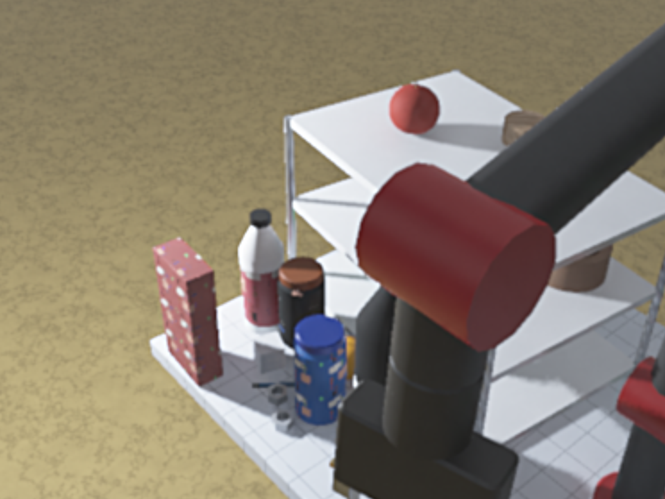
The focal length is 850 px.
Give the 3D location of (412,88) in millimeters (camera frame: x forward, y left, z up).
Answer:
(1131, -106, 216)

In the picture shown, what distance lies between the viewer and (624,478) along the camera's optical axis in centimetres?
94.1

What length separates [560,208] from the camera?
44.4cm

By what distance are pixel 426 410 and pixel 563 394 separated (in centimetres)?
73.5

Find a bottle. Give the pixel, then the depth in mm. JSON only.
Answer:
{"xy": [261, 274], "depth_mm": 1190}

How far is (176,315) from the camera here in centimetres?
114.1

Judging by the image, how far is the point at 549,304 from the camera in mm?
1085

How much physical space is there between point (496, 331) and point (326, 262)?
958 mm

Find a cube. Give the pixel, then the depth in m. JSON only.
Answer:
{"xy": [269, 353], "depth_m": 1.177}

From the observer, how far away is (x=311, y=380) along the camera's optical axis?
1.06 m

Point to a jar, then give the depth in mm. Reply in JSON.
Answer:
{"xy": [319, 369], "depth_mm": 1051}

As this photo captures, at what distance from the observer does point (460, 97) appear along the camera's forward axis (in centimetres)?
125.7

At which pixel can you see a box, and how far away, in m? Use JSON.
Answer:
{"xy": [190, 310], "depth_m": 1.092}

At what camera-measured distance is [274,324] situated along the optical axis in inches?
49.24

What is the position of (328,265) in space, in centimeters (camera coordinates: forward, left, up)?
(137.3, 0.7, -2.6)

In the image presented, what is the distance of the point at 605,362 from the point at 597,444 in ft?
0.48

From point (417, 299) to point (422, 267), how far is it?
0.02 meters

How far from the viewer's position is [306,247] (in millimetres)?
2977
